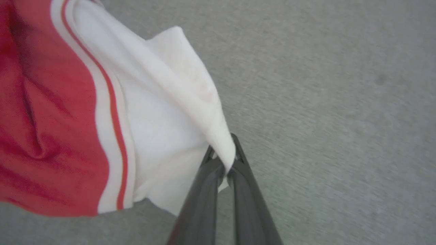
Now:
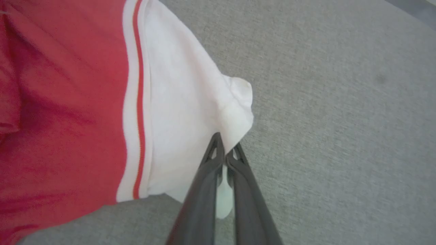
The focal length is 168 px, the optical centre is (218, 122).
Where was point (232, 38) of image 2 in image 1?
[326, 32]
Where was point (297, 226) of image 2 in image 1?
[387, 235]
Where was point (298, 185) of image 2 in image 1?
[391, 193]
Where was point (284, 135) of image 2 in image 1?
[379, 138]
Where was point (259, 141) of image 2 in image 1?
[355, 141]
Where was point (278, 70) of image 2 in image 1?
[372, 70]
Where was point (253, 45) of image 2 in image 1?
[347, 41]
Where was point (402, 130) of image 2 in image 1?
out of view
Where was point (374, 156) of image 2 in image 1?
out of view
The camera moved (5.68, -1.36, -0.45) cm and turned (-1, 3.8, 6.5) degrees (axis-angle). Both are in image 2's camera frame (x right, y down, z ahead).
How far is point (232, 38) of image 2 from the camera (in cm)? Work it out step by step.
Match in image 1: (326, 32)
Lens distortion: small
With the camera's turn undone = (326, 32) rotated by (1, -3.8, -6.5) degrees = (301, 21)
Parallax in x = 301 - 232 = 69 px
Pixels from centre = 301 - 218 = 83 px
Depth = (focal length * move right - pixels from centre * move ahead) / parallax = (168 * 5.68 - 83 * (-0.45)) / 69 = (954.24 - (-37.35)) / 69 = 991.59 / 69 = 14.4 cm
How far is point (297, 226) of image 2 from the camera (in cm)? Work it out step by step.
Match in image 1: (387, 235)
Lens distortion: too large to triangulate
Estimated depth ~ 11.8 cm
